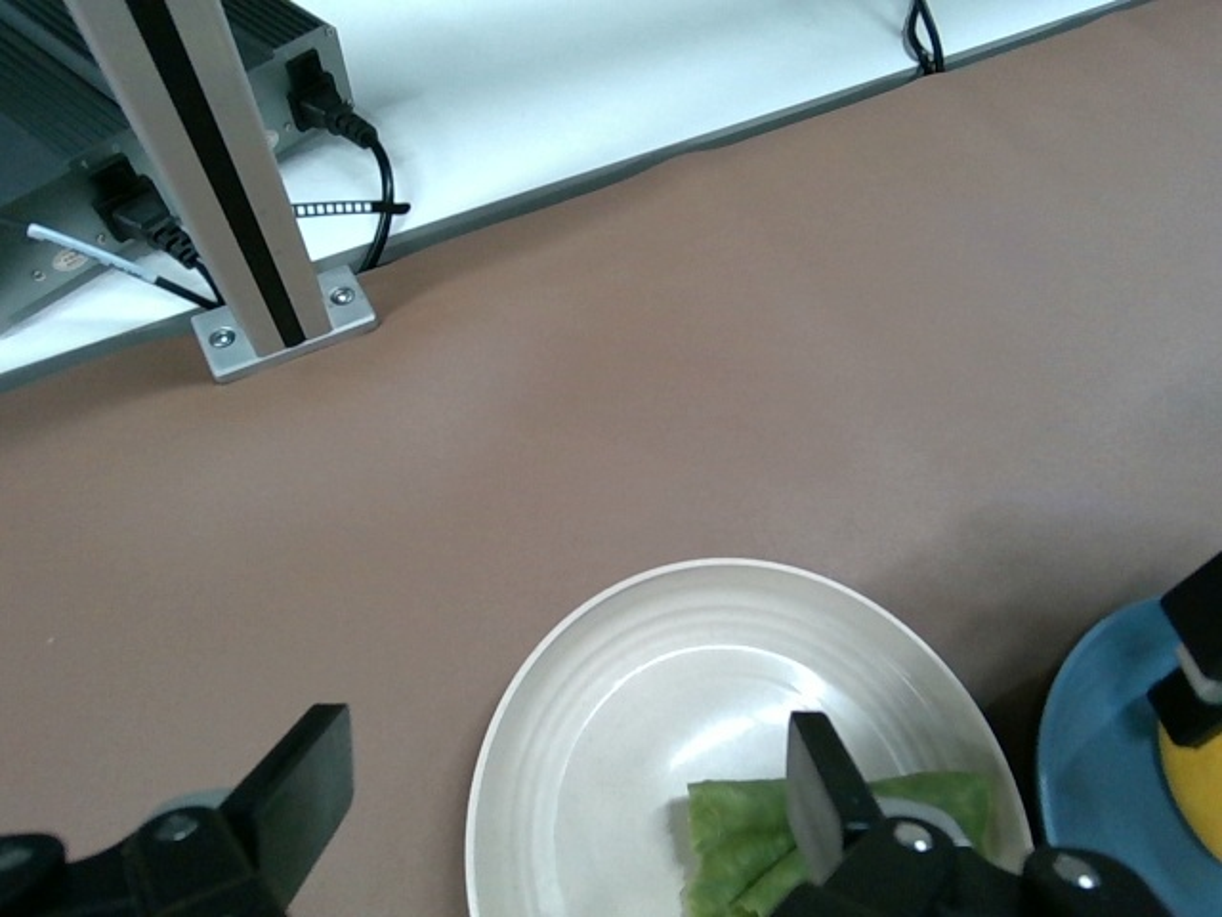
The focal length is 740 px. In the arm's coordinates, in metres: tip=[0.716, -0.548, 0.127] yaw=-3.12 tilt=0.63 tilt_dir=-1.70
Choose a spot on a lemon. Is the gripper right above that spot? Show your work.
Lemon: pixel (1194, 768)
Where the gripper would land: (555, 807)
Error right in the picture ≈ 0.241 m
Error up in the picture ≈ 0.011 m
Picture right, in the arm's axes = (cos(yaw), sin(yaw)) = (cos(-3.12), sin(-3.12)) = (-1.000, -0.022)
Picture up, in the arm's axes = (-sin(yaw), cos(yaw)) = (0.022, -1.000)
Move = error right × picture right + error up × picture up = 0.241 × (-1.000, -0.022) + 0.011 × (0.022, -1.000) = (-0.241, -0.016) m
Target = tip + move = (0.716, -0.548) + (-0.241, -0.016) = (0.475, -0.564) m
Distance to move = √((-0.241)² + (-0.016)²) = 0.242 m
Lined up (within 0.02 m)? 0.242 ≥ 0.02, so no
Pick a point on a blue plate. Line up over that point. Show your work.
Blue plate: pixel (1104, 797)
Where the gripper would land: (555, 807)
Error right in the picture ≈ 0.216 m
Error up in the picture ≈ 0.002 m
Picture right, in the arm's axes = (cos(yaw), sin(yaw)) = (cos(-3.12), sin(-3.12)) = (-1.000, -0.022)
Picture up, in the arm's axes = (-sin(yaw), cos(yaw)) = (0.022, -1.000)
Move = error right × picture right + error up × picture up = 0.216 × (-1.000, -0.022) + 0.002 × (0.022, -1.000) = (-0.216, -0.007) m
Target = tip + move = (0.716, -0.548) + (-0.216, -0.007) = (0.500, -0.555) m
Distance to move = √((-0.216)² + (-0.007)²) = 0.216 m
Already lined up (within 0.02 m)? 0.216 ≥ 0.02, so no
